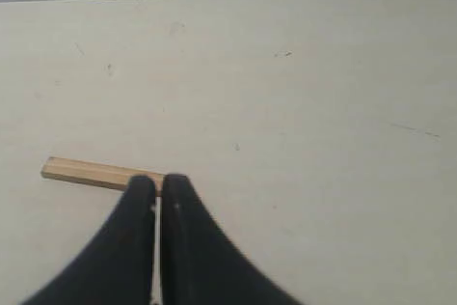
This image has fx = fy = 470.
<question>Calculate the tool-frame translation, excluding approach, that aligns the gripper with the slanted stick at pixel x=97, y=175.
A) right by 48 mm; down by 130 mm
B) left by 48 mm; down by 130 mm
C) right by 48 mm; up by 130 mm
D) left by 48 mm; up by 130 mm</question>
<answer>B</answer>
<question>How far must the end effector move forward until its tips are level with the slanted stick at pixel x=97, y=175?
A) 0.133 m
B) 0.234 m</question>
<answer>B</answer>
